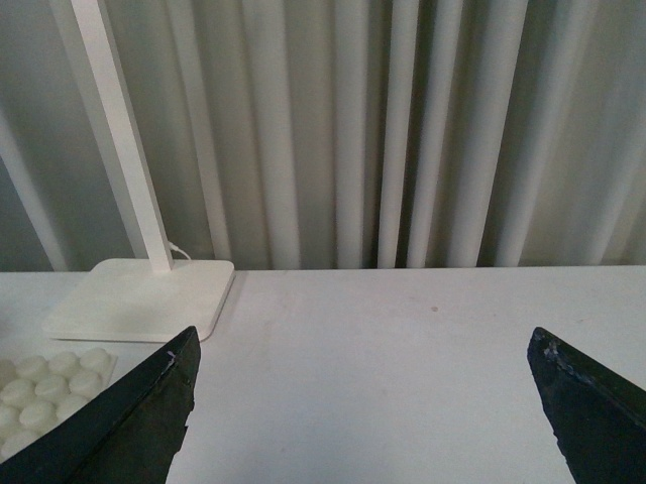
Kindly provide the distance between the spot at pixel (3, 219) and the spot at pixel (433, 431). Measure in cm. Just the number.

70.7

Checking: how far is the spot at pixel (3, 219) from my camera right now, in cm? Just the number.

64.0

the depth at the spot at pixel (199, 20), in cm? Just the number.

48.4

